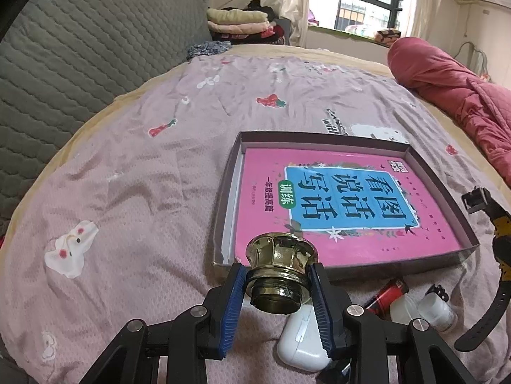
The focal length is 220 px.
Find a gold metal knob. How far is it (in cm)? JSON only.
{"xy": [281, 266], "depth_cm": 10.3}
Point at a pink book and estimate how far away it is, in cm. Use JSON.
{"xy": [340, 203], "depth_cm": 25.8}
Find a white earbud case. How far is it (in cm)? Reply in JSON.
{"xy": [301, 342], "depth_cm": 14.6}
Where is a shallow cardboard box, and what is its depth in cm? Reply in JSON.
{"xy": [226, 196], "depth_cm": 23.2}
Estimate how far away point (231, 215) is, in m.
0.227
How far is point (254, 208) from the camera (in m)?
0.246
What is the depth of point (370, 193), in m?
0.274
